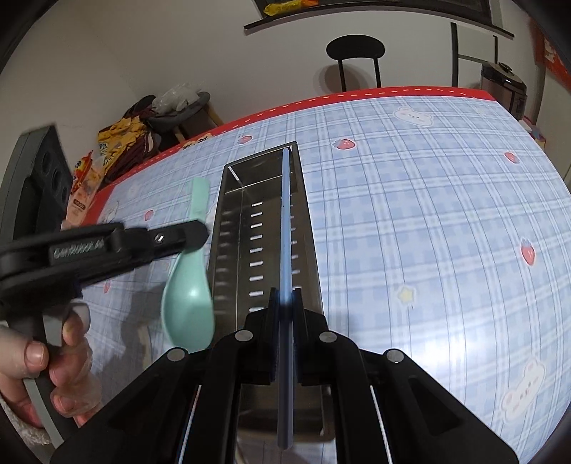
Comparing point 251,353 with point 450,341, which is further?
point 450,341

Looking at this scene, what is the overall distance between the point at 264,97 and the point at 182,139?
19.00 inches

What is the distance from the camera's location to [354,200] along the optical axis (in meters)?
0.222

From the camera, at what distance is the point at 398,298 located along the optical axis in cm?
15.9

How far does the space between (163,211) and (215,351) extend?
33.7cm

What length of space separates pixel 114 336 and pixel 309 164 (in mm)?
388

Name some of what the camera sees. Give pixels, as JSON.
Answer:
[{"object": "blue chopstick", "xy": [285, 228]}]

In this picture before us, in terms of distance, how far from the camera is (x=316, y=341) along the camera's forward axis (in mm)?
74

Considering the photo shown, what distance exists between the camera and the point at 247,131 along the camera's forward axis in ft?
1.230

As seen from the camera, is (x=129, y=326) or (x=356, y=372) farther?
(x=129, y=326)

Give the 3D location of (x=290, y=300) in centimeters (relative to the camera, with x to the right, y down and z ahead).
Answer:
(0.3, 3.4, 11.6)

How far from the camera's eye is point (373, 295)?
16.8 cm

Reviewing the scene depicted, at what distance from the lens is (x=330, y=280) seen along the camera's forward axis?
0.188m

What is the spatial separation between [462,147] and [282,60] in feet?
3.239

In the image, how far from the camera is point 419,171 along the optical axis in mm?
212

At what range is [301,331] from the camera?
8.1cm

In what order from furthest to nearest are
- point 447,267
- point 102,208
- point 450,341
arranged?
point 102,208, point 447,267, point 450,341

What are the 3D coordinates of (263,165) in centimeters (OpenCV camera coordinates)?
(-2.6, -9.0, 26.1)
